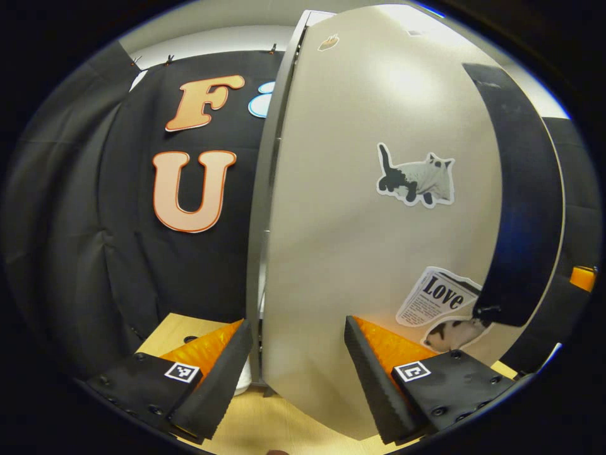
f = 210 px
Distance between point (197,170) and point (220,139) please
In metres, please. 0.154 m
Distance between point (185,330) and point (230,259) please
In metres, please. 0.394 m
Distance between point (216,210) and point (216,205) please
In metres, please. 0.021 m
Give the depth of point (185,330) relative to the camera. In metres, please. 0.603 m
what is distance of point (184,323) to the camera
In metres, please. 0.649 m
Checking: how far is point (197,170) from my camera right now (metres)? 0.641 m
